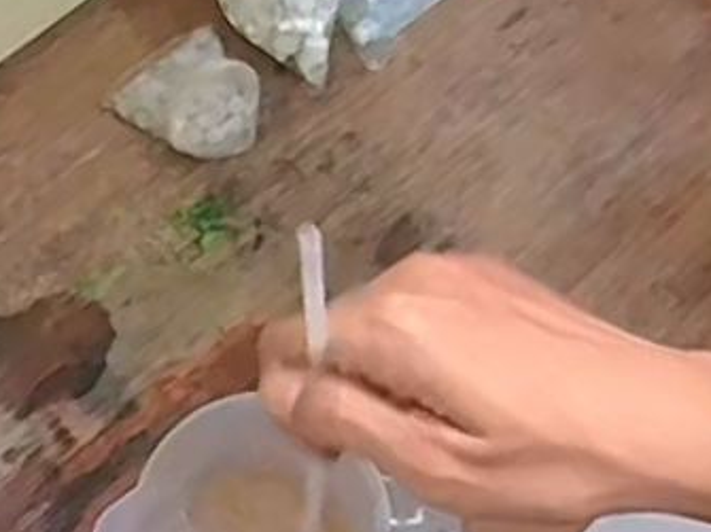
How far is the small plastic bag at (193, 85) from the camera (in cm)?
81.9
